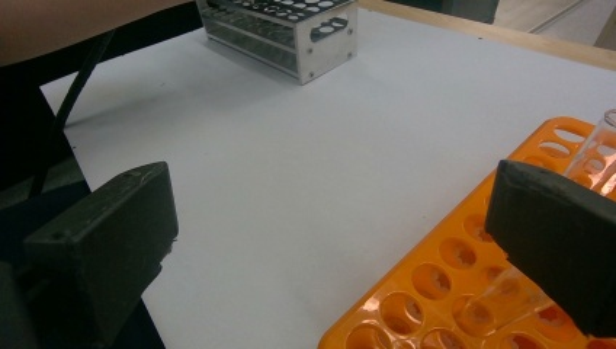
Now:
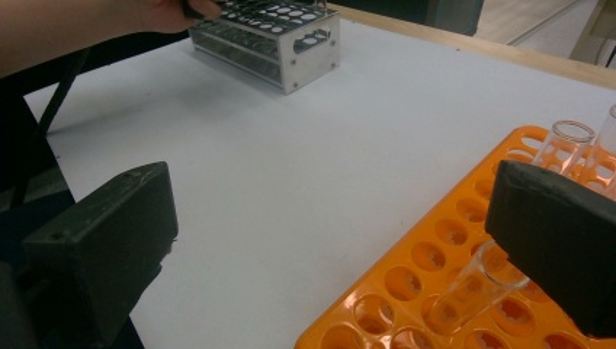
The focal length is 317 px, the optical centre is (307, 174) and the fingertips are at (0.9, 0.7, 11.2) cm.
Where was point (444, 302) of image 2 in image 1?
[475, 302]
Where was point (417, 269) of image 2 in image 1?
[446, 267]
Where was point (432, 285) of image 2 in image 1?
[462, 284]
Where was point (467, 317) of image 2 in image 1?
[502, 319]
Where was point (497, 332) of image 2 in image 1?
[535, 335]
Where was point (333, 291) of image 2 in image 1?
[355, 288]
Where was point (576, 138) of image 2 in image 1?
out of view
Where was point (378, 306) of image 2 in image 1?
[403, 304]
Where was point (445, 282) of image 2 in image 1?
[476, 281]
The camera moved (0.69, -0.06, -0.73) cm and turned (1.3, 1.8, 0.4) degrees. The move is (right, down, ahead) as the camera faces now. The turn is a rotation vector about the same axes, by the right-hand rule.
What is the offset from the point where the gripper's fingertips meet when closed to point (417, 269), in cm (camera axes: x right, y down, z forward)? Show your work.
In image 1: (446, 267)
Lens distortion: small
Corrected for the turn = (446, 267) rotated by (-1.3, -1.8, -0.4) degrees = (436, 273)
Shift in x = 436 - 417 = 19 px
Pixels from centre = 436 - 307 = 129 px
Depth = (focal length * move right - pixels from centre * move ahead) / shift = (317 * 0.69 - 129 * (-0.73)) / 19 = (218.73 - (-94.17)) / 19 = 312.9 / 19 = 16.5 cm
Right of the camera = (x - centre x) * depth / focal length = (417 - 307) * 16.5 / 317 = 5.7 cm
Down from the camera = (y - centre y) * depth / focal length = (269 - 174) * 16.5 / 317 = 4.9 cm
Offset = (right, down, depth) - fingertips = (5.7, 4.9, 16.5) - (0.9, 0.7, 11.2) = (4.8, 4.2, 5.3) cm
Between the fingers? no
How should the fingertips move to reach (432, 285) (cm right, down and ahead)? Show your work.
In image 1: (462, 284)
Lens distortion: small
Corrected for the turn = (462, 284) rotated by (-1.3, -1.8, -0.4) degrees = (452, 289)
Shift in x = 452 - 432 = 20 px
Pixels from centre = 452 - 307 = 145 px
Depth = (focal length * move right - pixels from centre * move ahead) / shift = (317 * 0.69 - 145 * (-0.73)) / 20 = (218.73 - (-105.85)) / 20 = 324.58 / 20 = 16.2 cm
Right of the camera = (x - centre x) * depth / focal length = (432 - 307) * 16.2 / 317 = 6.4 cm
Down from the camera = (y - centre y) * depth / focal length = (285 - 174) * 16.2 / 317 = 5.7 cm
Offset = (right, down, depth) - fingertips = (6.4, 5.7, 16.2) - (0.9, 0.7, 11.2) = (5.5, 5.0, 5.0) cm
Between the fingers? no
